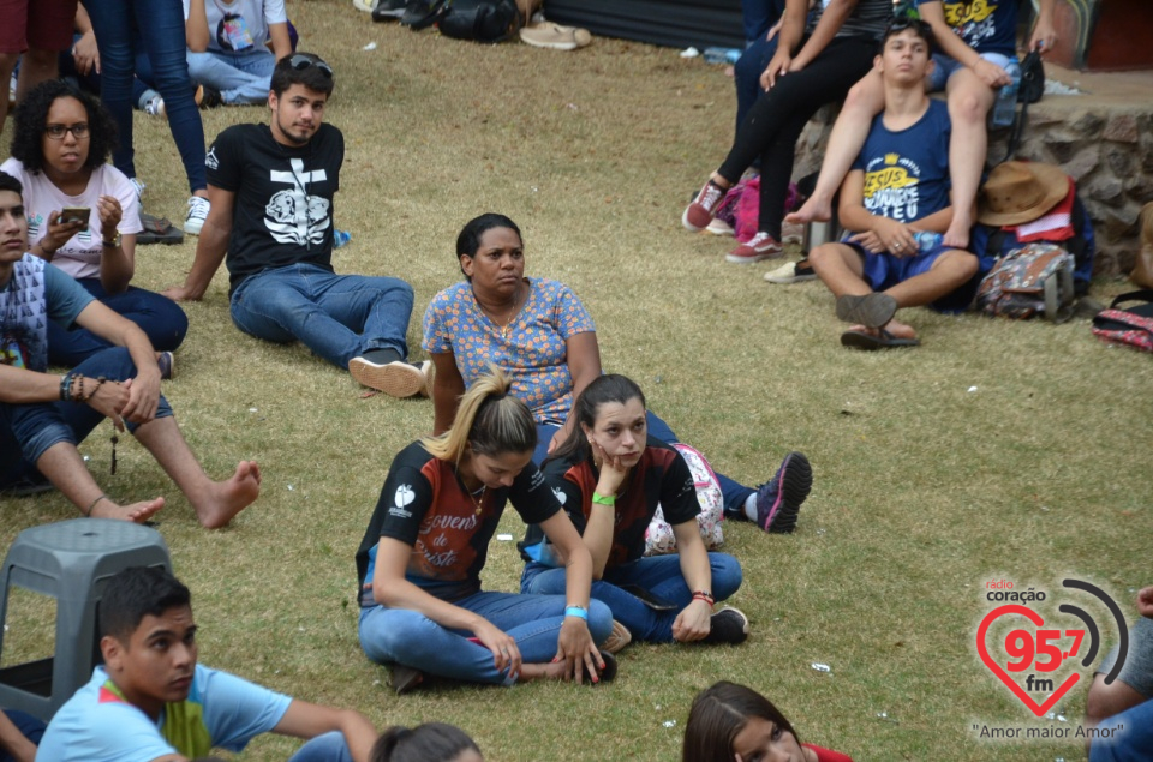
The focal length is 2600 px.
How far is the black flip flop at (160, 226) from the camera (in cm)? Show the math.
Edges: (137, 235), (183, 235)
Physical span ~ 24.3 cm
Span in the image = 183 - 137 = 46 px
Depth = focal length * physical span / span in the image = 2600 * 24.3 / 46 = 1373.5 cm
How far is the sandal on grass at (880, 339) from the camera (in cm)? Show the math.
Edges: (840, 338), (920, 342)
Physical span ~ 36.5 cm
Span in the image = sqrt((920 - 840)**2 + (342 - 338)**2) = 80 px
Depth = focal length * physical span / span in the image = 2600 * 36.5 / 80 = 1186.2 cm
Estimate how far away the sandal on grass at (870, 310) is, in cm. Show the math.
Edges: (835, 310), (897, 310)
Physical span ~ 28.1 cm
Span in the image = 897 - 835 = 62 px
Depth = focal length * physical span / span in the image = 2600 * 28.1 / 62 = 1178.4 cm
